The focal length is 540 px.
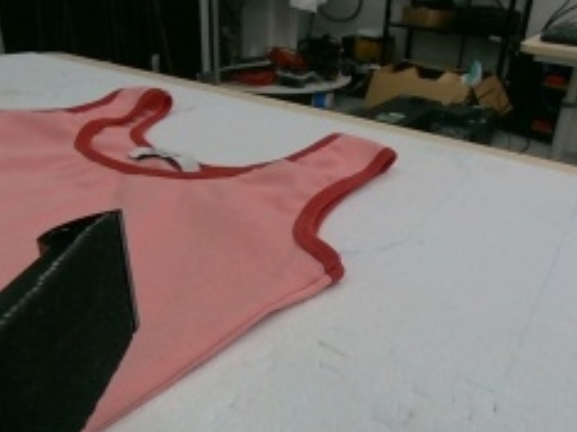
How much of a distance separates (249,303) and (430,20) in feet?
9.859

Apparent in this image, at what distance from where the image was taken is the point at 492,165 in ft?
1.260

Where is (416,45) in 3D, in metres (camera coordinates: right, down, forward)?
(0.747, -0.992, 3.113)

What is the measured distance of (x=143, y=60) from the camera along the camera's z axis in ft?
6.702

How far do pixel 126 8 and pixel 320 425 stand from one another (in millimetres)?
2047

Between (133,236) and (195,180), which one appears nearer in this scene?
(133,236)

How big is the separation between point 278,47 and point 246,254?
241.3 cm

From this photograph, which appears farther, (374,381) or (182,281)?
(182,281)

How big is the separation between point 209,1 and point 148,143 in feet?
6.397

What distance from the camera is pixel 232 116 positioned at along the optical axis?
0.471 metres

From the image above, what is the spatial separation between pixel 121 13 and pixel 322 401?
2.021 metres

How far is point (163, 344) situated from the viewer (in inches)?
7.56

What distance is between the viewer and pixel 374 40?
2.897m

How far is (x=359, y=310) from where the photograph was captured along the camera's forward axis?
221mm

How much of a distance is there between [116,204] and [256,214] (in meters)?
0.080

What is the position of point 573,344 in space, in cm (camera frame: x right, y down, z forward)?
(11.2, 5.1, 20.3)

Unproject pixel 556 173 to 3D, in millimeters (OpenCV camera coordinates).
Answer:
(192, -31, 374)

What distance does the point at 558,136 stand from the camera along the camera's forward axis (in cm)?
164.9

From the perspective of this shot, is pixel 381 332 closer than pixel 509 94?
Yes

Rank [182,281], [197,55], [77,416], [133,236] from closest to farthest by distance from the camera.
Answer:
[77,416]
[182,281]
[133,236]
[197,55]

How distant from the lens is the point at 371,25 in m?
3.162

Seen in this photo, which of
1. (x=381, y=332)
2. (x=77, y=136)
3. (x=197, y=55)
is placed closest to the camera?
(x=381, y=332)

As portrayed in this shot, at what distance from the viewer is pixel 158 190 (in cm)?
30.5
